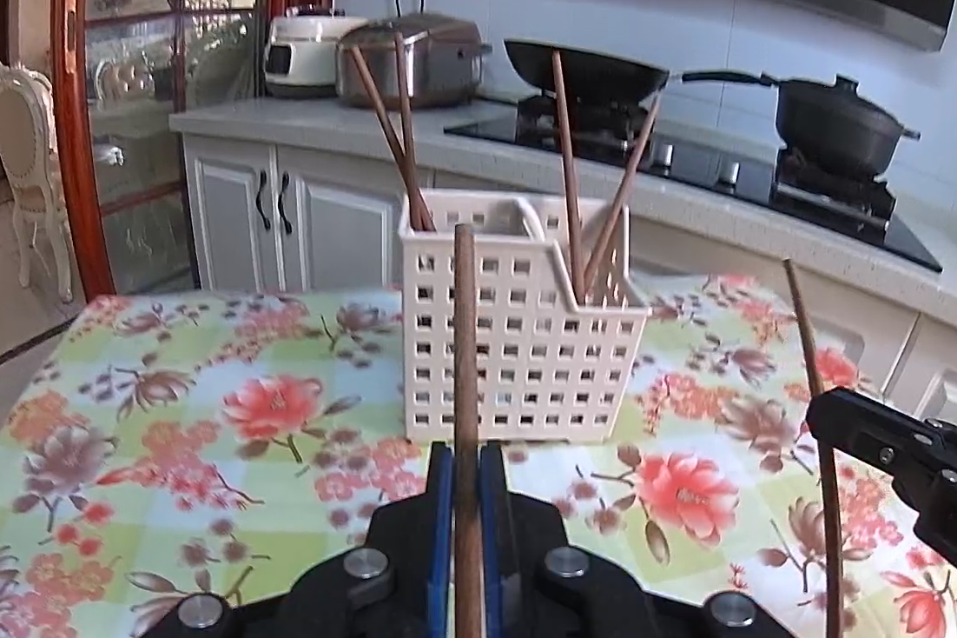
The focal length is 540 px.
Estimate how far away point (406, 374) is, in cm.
31.8
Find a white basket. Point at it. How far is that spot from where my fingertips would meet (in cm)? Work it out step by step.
Where the fingertips would meet: pixel (466, 467), depth ≈ 13.1 cm
White basket: pixel (553, 357), depth ≈ 31.8 cm
Ahead = object depth - fingertip depth = 31.8 - 13.1 = 18.7 cm
Right of the fingertips ≈ 5.2 cm
Down from the fingertips ≈ -1.7 cm
Total distance = sqrt(ahead^2 + right^2 + down^2) = sqrt(18.7^2 + 5.2^2 + (-1.7)^2) = 19.5 cm
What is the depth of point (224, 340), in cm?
43.8
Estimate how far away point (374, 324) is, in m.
0.481
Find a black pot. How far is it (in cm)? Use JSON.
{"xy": [852, 138], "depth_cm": 62.3}
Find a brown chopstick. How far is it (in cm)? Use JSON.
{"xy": [572, 193], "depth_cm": 32.7}
